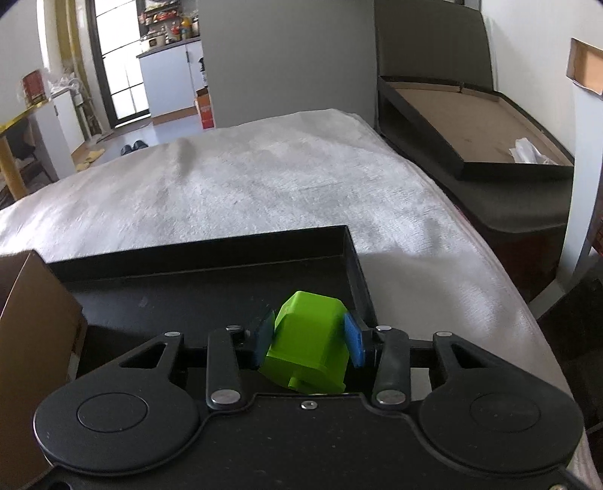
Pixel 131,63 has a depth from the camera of 2011 mm.
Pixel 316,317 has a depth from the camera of 126 mm.
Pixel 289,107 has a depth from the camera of 1342 mm.
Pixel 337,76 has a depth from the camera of 1274 mm.
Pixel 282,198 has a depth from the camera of 318 mm.
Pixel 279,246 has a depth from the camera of 223 mm.
